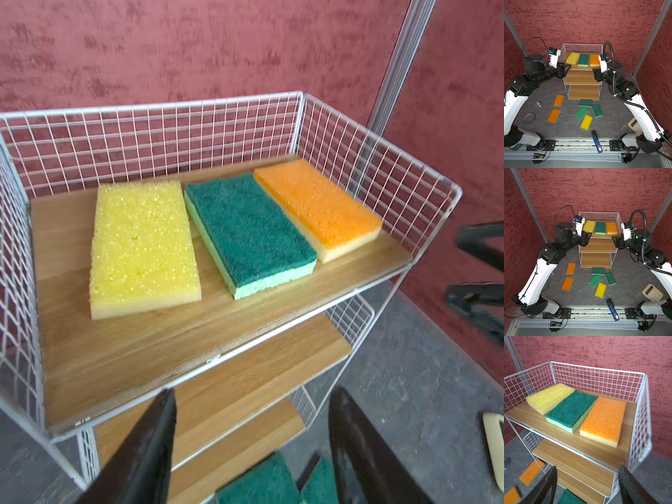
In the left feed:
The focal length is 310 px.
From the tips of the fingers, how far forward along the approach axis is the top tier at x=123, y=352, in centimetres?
7.0cm
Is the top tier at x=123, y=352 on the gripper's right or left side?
Left
